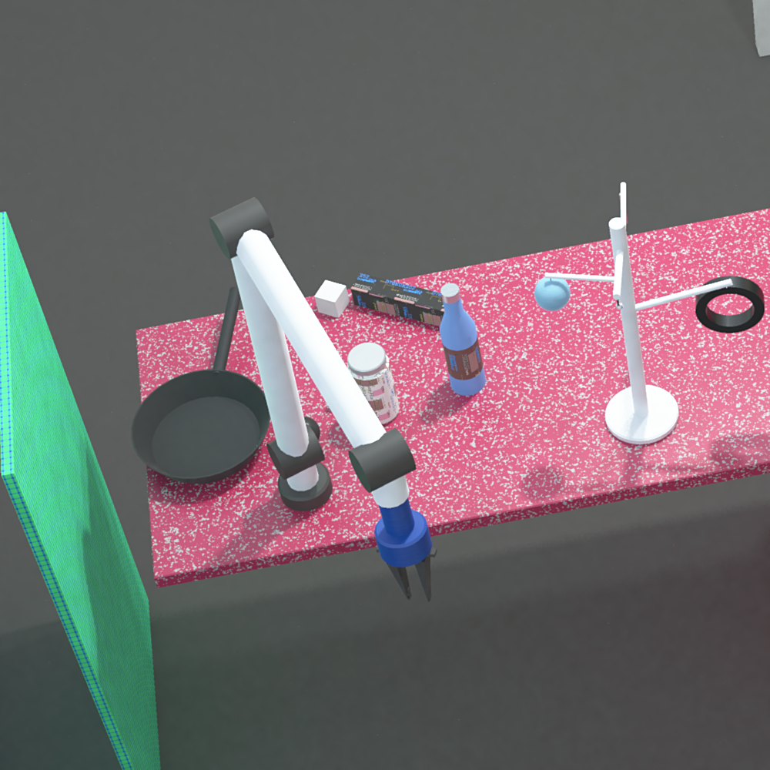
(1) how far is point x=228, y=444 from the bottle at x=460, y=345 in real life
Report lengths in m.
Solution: 0.44 meters
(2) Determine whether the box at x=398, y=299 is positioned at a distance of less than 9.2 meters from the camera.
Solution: Yes
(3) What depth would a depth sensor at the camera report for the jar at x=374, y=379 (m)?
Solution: 4.53 meters
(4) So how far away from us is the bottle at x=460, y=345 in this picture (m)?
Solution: 4.54 meters
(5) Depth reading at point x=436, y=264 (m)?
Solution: 5.92 meters
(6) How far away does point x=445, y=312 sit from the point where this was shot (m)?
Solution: 4.51 meters
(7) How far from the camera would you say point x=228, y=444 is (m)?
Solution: 4.64 meters
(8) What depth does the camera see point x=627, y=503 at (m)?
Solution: 5.42 meters
